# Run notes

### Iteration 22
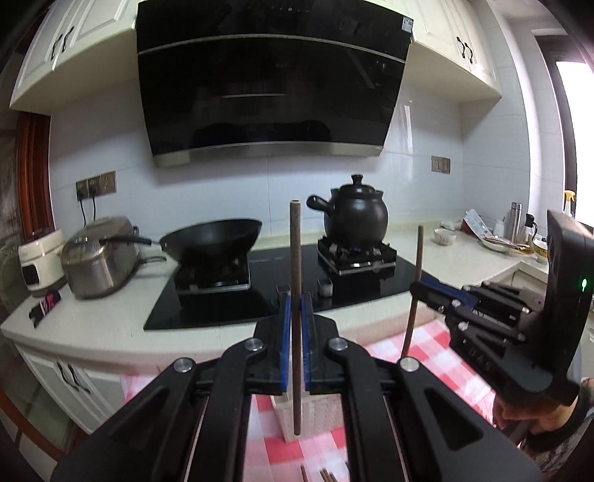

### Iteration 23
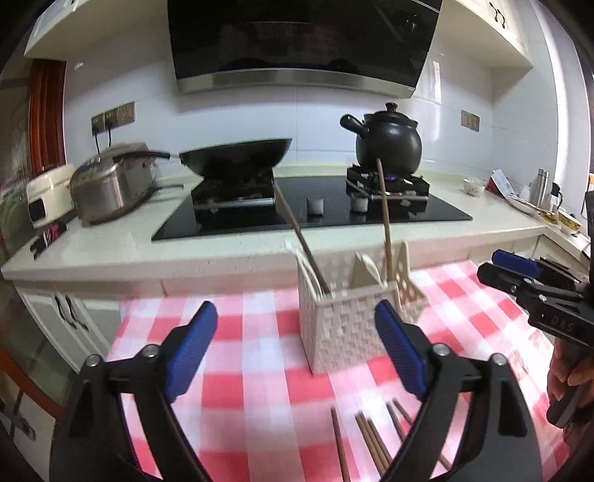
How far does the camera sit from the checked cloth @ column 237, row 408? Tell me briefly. Around 22.0 centimetres.
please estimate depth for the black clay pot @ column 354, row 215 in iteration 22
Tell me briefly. Somewhere near 64.0 centimetres.
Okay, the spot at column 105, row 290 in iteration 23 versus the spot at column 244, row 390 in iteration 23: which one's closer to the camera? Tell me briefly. The spot at column 244, row 390 in iteration 23 is closer to the camera.
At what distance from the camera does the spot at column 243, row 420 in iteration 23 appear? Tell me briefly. That's 20.5 centimetres.
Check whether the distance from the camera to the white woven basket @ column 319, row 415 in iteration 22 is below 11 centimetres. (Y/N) N
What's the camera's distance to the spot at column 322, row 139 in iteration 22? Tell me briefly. Close to 78.9 centimetres.
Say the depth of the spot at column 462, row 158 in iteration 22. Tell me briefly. About 110.0 centimetres.
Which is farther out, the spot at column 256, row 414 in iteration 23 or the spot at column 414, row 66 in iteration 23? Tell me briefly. The spot at column 414, row 66 in iteration 23.
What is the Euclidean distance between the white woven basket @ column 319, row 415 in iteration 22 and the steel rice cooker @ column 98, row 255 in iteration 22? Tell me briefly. About 69.5 centimetres apart.
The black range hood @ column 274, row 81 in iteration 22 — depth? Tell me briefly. Somewhere near 58.8 centimetres.
